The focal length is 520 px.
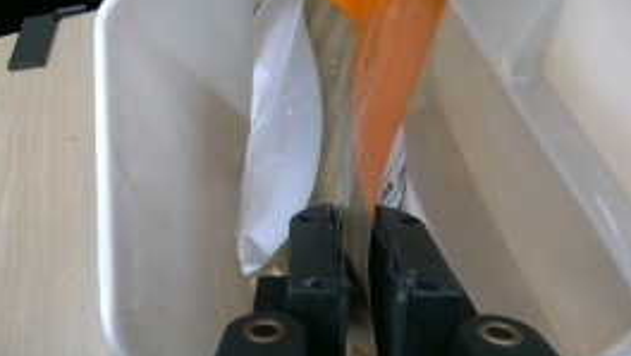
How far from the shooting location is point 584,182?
0.207 m

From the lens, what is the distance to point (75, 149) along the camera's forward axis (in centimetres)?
25.2

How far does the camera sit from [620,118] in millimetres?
197

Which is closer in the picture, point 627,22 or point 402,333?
point 402,333

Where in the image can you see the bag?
[357, 80]

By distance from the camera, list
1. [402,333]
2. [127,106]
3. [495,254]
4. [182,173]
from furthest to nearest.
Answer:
[495,254]
[182,173]
[127,106]
[402,333]

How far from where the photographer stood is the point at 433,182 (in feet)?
0.703

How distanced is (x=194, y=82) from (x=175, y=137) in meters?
0.029

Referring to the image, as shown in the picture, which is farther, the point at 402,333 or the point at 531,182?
the point at 531,182

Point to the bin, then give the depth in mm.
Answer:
(156, 197), 142 mm

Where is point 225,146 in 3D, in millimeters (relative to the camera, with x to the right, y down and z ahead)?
(-37, -13, 214)

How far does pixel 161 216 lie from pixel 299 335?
8.3cm

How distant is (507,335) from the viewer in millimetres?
70

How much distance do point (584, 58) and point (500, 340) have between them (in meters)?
0.177

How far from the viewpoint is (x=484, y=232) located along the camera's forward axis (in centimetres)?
19.8

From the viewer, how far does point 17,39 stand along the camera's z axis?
306mm

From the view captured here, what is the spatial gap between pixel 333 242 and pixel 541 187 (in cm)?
10.8

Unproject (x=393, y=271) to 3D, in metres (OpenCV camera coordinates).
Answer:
(0.012, 0.015, 0.081)

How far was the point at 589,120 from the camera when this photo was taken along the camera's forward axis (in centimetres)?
21.6
